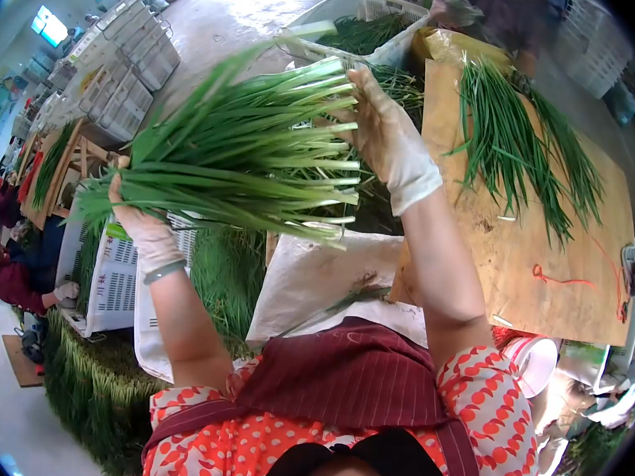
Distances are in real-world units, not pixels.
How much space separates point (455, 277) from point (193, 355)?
331 mm

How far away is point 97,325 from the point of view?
2.102ft

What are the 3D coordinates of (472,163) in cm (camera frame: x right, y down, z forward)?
(30.0, -14.1, 39.3)

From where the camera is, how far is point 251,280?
2.472ft

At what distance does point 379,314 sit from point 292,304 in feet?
0.50

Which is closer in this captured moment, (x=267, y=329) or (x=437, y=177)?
(x=437, y=177)

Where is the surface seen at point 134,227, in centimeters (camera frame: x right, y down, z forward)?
(-22.8, -1.3, 24.9)

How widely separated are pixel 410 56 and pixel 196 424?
1492mm

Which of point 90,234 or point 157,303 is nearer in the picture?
point 157,303

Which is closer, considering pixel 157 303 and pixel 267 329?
pixel 157 303

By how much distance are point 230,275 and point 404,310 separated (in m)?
0.58

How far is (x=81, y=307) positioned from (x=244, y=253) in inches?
36.69

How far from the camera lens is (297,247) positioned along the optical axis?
1.515 feet

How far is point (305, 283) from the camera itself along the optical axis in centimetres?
44.2

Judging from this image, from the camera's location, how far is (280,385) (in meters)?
0.21

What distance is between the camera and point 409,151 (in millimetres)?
210

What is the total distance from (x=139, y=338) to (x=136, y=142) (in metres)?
0.64

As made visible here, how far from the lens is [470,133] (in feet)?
1.35

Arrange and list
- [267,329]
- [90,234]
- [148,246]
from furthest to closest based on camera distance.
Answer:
[90,234] > [267,329] > [148,246]

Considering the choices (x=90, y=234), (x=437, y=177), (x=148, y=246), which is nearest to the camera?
(x=437, y=177)

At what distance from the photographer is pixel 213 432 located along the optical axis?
0.15m

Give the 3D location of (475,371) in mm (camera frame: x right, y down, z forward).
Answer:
(146, 121, 168)

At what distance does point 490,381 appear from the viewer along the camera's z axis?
156mm
